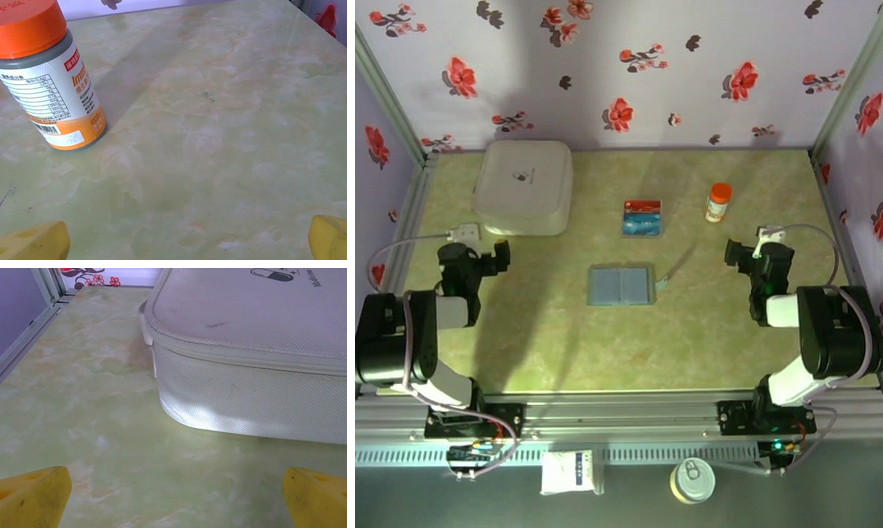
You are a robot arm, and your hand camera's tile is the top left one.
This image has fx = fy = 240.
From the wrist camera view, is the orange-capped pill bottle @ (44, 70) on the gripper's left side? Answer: yes
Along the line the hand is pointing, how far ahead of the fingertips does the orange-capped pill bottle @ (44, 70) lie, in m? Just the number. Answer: 0.080
